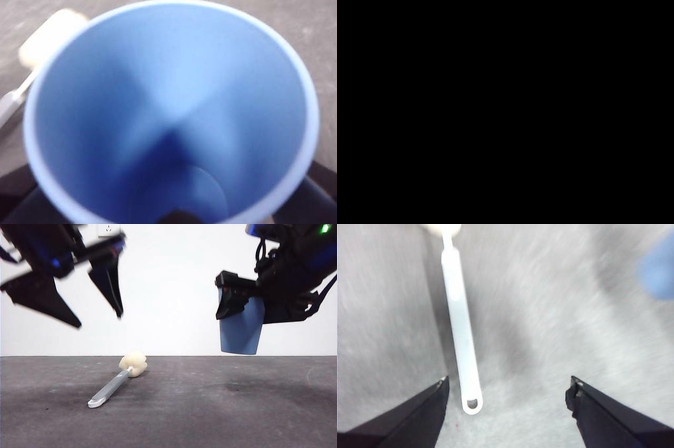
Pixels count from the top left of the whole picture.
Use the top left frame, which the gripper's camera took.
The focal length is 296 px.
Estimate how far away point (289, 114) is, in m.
0.082
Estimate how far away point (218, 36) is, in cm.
10.3
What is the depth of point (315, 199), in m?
0.078
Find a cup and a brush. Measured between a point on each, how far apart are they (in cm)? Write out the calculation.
Cup: pixel (173, 118), depth ~ 13.4 cm
Brush: pixel (7, 106), depth ~ 28.7 cm
Gap in the image plane ~ 16.0 cm
Depth gap = 28.7 - 13.4 = 15.3 cm
Total distance = sqrt(gap in the image plane**2 + depth gap**2) = sqrt(16.0**2 + 15.3**2) = 22.1 cm
